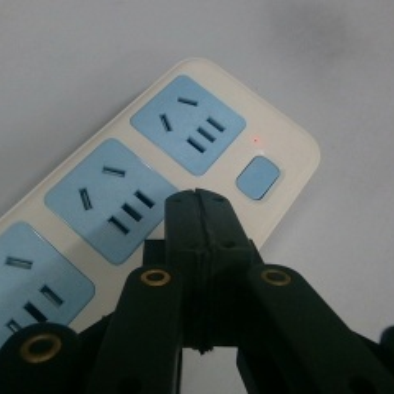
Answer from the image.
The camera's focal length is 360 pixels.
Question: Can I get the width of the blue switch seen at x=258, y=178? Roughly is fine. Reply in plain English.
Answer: 1cm

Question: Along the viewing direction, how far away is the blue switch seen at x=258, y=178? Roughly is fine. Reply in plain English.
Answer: Maybe 13cm.

